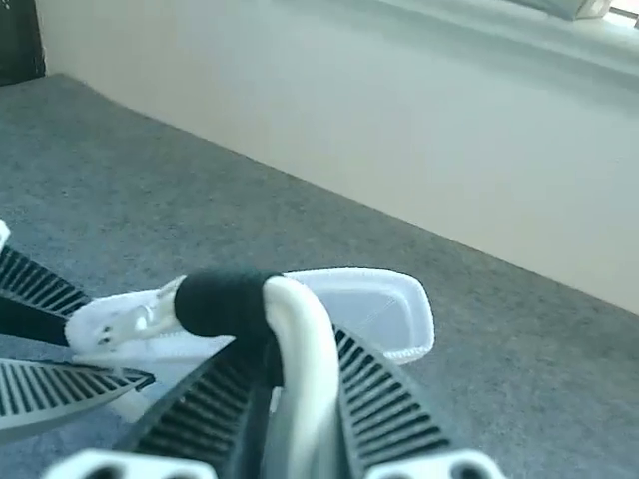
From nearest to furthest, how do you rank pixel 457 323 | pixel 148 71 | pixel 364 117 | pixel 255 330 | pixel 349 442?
pixel 349 442 < pixel 255 330 < pixel 457 323 < pixel 364 117 < pixel 148 71

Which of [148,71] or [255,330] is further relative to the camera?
[148,71]

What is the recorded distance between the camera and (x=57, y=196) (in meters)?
0.485

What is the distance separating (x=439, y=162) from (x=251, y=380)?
1.565ft

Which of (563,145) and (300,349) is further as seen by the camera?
(563,145)

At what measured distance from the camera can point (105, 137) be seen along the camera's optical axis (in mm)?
600

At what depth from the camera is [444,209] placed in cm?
56.0

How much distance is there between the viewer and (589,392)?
409 mm

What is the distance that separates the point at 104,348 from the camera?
144 mm

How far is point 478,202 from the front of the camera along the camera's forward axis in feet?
1.768

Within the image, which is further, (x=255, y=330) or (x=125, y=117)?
(x=125, y=117)

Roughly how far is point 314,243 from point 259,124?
21.2 cm

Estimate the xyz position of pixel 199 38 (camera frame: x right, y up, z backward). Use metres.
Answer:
(-0.173, 0.263, -0.590)

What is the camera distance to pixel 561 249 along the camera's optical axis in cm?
52.5

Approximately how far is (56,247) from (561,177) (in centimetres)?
51.5

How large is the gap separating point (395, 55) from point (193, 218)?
287 millimetres

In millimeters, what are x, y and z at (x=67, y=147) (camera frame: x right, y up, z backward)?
(-330, 116, -565)

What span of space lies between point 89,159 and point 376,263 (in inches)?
14.67

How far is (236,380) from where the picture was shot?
0.319 feet

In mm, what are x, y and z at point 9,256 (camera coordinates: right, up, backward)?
(-105, -6, -147)

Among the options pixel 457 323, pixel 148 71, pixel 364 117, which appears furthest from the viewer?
pixel 148 71

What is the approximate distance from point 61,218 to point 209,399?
1.464ft

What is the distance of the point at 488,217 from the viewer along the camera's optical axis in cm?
54.3
